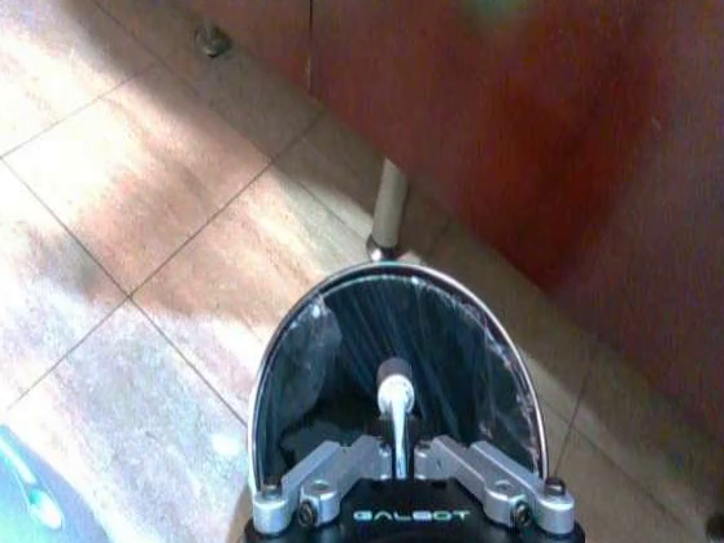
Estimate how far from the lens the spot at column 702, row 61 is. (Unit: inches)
About 12.2 in.

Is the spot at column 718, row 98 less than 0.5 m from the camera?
Yes.

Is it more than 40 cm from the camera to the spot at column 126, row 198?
Yes.

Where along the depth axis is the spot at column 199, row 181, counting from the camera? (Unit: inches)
Roughly 30.5 in.

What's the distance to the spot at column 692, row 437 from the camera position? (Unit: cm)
Roughly 65.2 cm from the viewpoint.

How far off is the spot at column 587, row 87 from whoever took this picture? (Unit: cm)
That's 36.8 cm.

